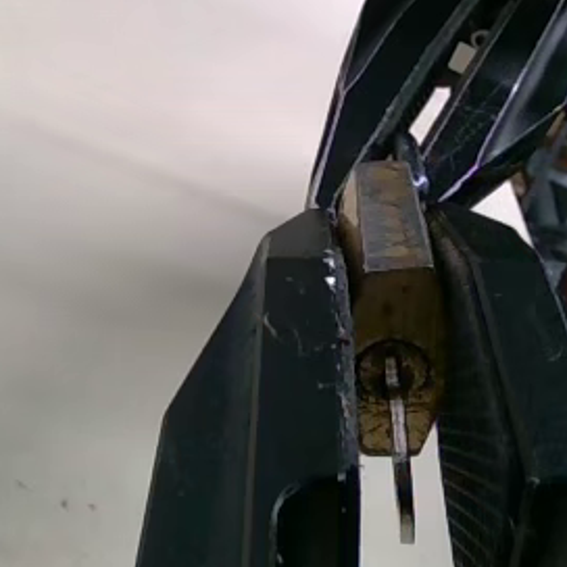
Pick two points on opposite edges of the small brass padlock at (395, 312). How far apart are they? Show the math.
True span ≈ 3.3 cm
Edge pixels: (382, 162), (409, 454)
Span in the image = sqrt((409 - 382)^2 + (454 - 162)^2) = 293 px
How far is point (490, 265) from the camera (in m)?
0.077
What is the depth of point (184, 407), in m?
0.070
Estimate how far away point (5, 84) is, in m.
0.316
